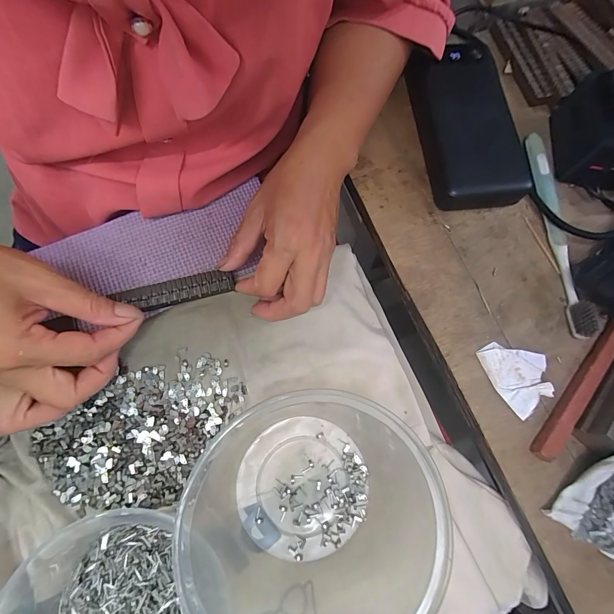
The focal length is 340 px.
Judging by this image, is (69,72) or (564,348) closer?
(69,72)

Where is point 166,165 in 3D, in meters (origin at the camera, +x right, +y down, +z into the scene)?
(-0.112, -0.112, 0.267)

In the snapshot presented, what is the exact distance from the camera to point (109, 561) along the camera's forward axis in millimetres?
214

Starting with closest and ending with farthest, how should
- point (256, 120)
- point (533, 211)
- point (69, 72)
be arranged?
point (69, 72)
point (256, 120)
point (533, 211)

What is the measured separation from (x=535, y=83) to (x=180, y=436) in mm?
436

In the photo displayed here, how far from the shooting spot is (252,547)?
0.237 metres

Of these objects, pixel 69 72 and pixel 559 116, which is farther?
pixel 559 116

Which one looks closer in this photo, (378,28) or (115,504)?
(115,504)

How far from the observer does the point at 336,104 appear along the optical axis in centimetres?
24.6

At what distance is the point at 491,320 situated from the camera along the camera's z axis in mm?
261

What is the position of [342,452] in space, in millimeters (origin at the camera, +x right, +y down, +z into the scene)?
(27, 112, 258)

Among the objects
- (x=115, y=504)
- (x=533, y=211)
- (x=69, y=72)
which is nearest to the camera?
(x=69, y=72)

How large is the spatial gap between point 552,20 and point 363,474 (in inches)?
18.58

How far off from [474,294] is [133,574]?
308 mm

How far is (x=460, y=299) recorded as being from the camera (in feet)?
0.868

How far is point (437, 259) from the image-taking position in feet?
0.886

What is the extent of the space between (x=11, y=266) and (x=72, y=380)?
77 mm

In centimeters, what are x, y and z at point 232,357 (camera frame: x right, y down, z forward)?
(-5.9, 4.0, 26.3)

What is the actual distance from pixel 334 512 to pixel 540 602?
0.168m

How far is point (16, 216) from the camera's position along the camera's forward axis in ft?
1.240

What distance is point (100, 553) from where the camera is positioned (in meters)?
0.215

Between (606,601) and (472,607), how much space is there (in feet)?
0.268

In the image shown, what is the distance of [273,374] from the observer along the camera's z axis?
0.264 metres
